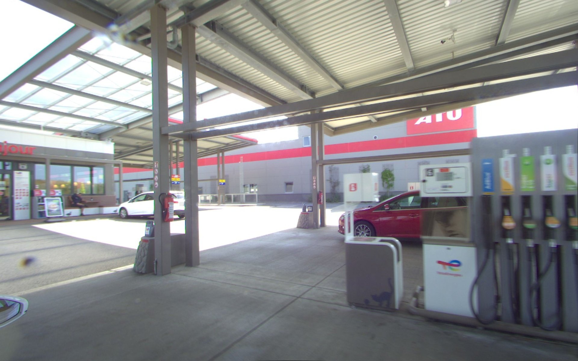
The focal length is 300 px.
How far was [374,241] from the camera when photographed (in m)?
8.37

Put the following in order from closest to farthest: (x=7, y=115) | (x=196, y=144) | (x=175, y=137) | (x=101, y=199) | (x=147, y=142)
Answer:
(x=175, y=137), (x=196, y=144), (x=7, y=115), (x=101, y=199), (x=147, y=142)

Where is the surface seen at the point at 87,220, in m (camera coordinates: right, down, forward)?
(-10.16, 1.67, 14.89)

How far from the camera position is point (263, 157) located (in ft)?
120

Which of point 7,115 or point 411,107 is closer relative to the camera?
point 411,107

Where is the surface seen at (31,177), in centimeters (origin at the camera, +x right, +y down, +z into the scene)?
(-1334, -41, 1528)

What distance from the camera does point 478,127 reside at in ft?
84.7

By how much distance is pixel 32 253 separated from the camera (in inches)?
288

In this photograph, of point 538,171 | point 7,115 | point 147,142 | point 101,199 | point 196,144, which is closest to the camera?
point 538,171

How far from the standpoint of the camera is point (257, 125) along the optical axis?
5128 millimetres

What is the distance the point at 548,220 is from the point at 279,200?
32.6 metres

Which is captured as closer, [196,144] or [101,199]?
[196,144]

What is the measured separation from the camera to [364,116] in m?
4.31

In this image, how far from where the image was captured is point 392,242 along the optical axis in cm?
845

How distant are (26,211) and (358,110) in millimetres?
18101

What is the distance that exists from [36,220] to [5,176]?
5924 millimetres

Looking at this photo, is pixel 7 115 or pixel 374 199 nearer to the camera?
pixel 374 199

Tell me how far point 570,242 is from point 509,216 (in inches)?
19.7

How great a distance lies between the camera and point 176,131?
510cm

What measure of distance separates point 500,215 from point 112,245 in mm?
9029

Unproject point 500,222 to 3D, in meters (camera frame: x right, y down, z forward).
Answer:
(2.19, 0.36, 3.06)

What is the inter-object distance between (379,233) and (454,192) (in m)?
4.83

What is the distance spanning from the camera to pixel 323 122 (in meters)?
4.63
